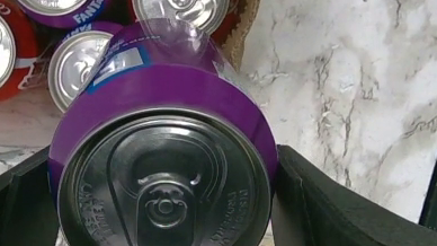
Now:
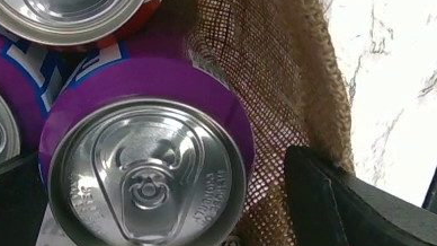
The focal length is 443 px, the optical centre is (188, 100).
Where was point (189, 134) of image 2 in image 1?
moved
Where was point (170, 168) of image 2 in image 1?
moved
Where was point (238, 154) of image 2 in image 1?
moved
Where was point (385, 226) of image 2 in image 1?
on the gripper
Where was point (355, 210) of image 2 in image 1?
on the gripper
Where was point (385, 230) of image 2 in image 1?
on the gripper
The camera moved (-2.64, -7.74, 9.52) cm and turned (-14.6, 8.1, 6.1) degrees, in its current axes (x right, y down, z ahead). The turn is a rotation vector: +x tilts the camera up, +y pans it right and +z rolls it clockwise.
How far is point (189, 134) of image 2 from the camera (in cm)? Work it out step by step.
Same point in image 1: it moved, so can't triangulate
Depth by eye ≈ 11.4 cm
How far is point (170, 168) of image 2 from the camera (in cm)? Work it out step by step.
Same point in image 1: it moved, so can't triangulate
Depth by eye ≈ 11.5 cm
